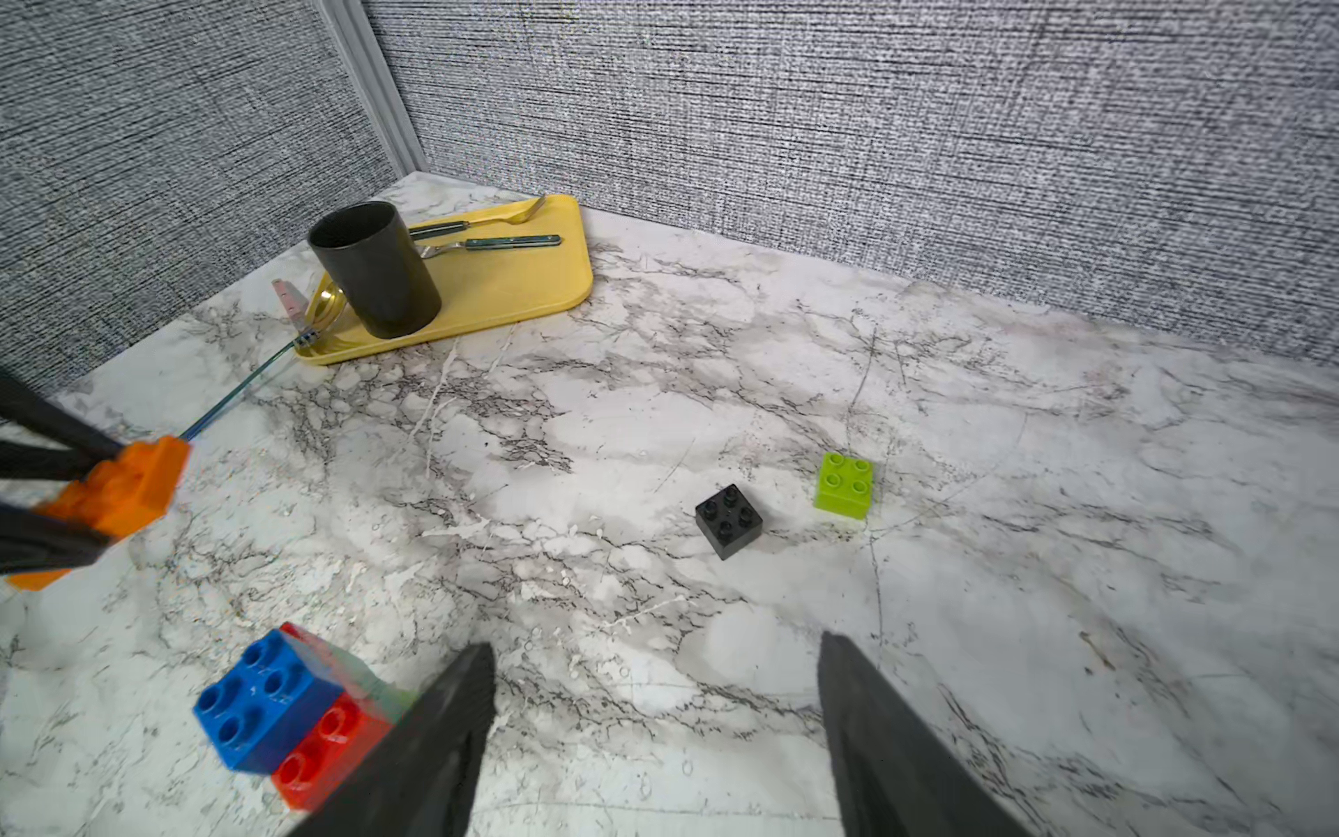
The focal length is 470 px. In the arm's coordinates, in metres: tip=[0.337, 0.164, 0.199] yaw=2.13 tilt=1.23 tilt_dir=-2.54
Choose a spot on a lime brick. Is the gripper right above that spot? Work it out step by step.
Lime brick: at (844, 475)
Where the gripper would land: (693, 797)
Error right in the image ≈ 0.108 m
Error up in the image ≈ 0.155 m
Image right, in the arm's axes = (cos(yaw), sin(yaw)) = (cos(2.13), sin(2.13)) = (-0.531, 0.848)
Image up, in the arm's axes = (-sin(yaw), cos(yaw)) = (-0.848, -0.531)
Move = error right × image right + error up × image up = 0.108 × (-0.531, 0.848) + 0.155 × (-0.848, -0.531) = (-0.189, 0.009) m
Goal = tip + move = (0.337, 0.164) + (-0.189, 0.009) = (0.148, 0.173) m
Distance to move = √((-0.189)² + 0.009²) = 0.189 m
Lined up (within 0.02 m)? 0.189 ≥ 0.02, so no
